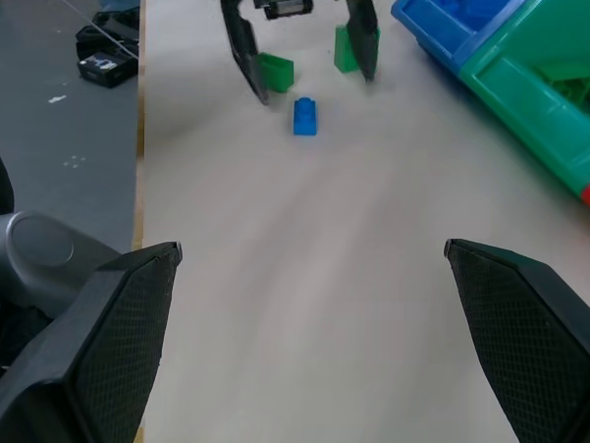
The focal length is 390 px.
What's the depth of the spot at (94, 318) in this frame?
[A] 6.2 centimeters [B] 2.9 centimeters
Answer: [A]
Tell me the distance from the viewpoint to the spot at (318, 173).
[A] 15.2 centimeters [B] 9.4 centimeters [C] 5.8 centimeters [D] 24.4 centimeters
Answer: [D]
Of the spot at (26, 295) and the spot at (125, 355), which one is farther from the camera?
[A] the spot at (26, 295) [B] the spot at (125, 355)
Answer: [A]
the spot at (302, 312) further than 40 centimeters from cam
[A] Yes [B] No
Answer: [B]
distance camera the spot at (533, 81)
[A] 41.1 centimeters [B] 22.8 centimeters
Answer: [B]
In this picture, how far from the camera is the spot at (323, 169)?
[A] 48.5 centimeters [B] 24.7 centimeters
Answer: [B]
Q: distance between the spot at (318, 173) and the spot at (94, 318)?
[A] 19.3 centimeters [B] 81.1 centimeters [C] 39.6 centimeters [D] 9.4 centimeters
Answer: [A]
